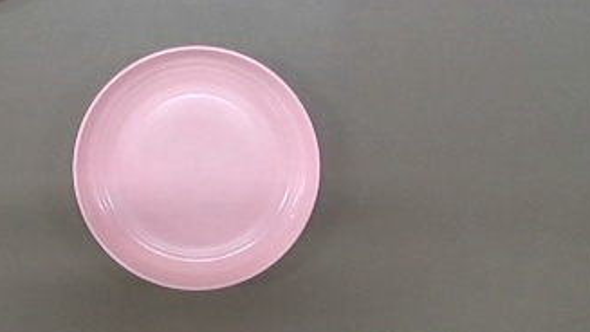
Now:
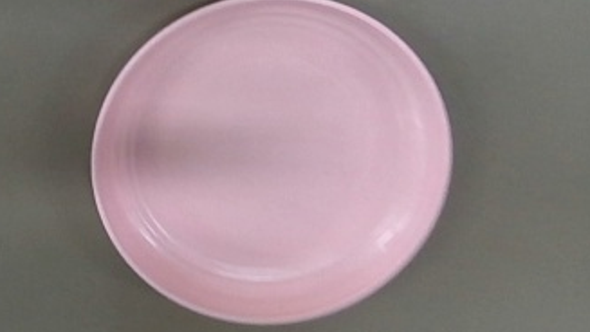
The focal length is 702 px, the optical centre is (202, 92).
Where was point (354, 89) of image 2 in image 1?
[249, 110]
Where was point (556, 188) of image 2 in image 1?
[409, 169]
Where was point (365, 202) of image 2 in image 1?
[271, 192]
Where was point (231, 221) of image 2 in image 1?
[178, 217]
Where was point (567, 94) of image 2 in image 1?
[399, 99]
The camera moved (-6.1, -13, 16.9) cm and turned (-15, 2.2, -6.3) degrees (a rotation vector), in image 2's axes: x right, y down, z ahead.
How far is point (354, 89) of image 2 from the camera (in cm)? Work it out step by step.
In image 1: (249, 110)
Lens distortion: small
Corrected for the turn = (249, 110) rotated by (15, -2.2, 6.3) degrees = (231, -73)
Parallax in y = -73 - 89 = -162 px
Pixels from centre = -73 - 92 = -165 px
Depth = (focal length * move down - pixels from centre * move ahead) / parallax = (702 * (-13) - (-165) * 16.9) / (-162) = (-9126 - (-2788.5)) / (-162) = -6337.5 / (-162) = 39.1 cm
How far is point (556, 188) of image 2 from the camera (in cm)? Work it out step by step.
In image 1: (409, 169)
Lens distortion: small
Corrected for the turn = (409, 169) rotated by (15, -2.2, 6.3) degrees = (381, 5)
Parallax in y = 5 - 188 = -183 px
Pixels from centre = 5 - 92 = -87 px
Depth = (focal length * move down - pixels from centre * move ahead) / parallax = (702 * (-13) - (-87) * 16.9) / (-183) = (-9126 - (-1470.3)) / (-183) = -7655.7 / (-183) = 41.8 cm
